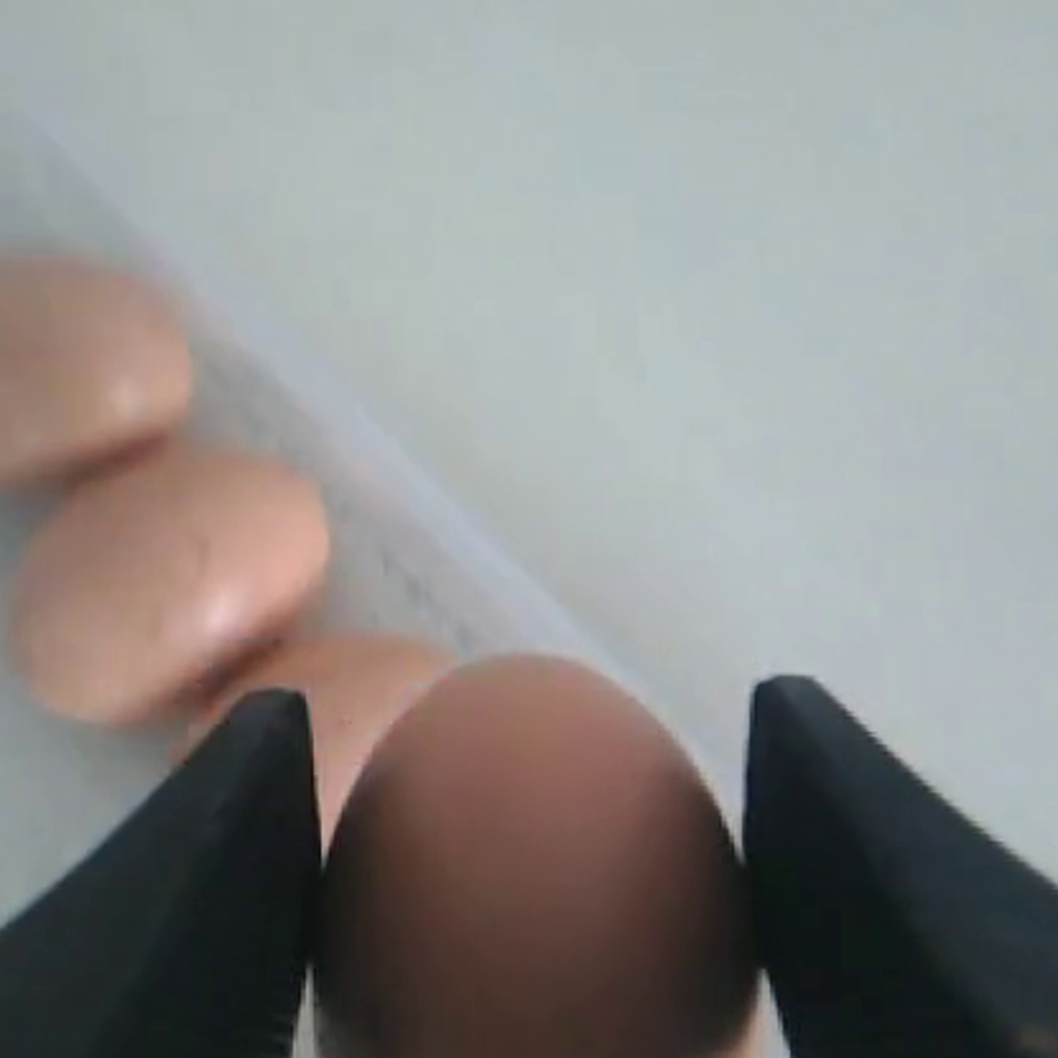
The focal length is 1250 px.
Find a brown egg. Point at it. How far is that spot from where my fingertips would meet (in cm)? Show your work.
Where the fingertips would meet: pixel (527, 783), depth ≈ 12.0 cm
Brown egg: pixel (534, 926), depth ≈ 9.8 cm
Ahead = object depth − fingertip depth = 9.8 − 12.0 = -2.2 cm
Right of the fingertips ≈ 0.0 cm
Down from the fingertips ≈ 0.5 cm
Total distance = √(ahead² + right² + down²) = √((-2.2)² + 0.0² + 0.5²) = 2.3 cm
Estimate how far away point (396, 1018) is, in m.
0.098
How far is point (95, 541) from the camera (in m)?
0.202
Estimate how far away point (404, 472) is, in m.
0.252
